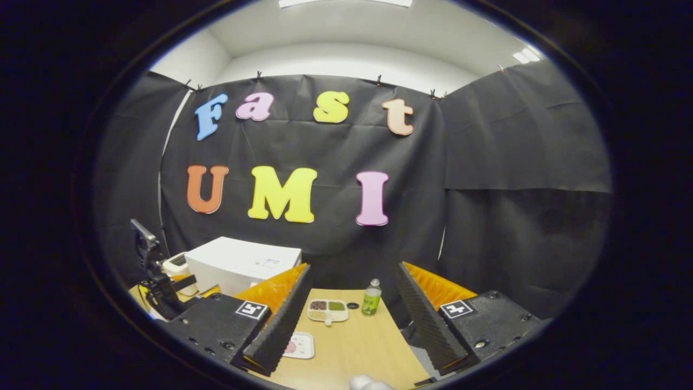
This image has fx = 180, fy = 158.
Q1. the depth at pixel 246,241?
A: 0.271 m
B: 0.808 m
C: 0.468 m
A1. B

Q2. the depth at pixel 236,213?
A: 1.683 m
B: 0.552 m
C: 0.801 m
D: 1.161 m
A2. C

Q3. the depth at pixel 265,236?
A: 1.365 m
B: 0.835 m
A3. B

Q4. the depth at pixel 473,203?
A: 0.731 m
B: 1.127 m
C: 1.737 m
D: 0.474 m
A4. A

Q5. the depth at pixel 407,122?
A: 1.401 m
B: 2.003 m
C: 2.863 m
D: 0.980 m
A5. D

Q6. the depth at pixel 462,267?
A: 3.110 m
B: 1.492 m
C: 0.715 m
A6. C

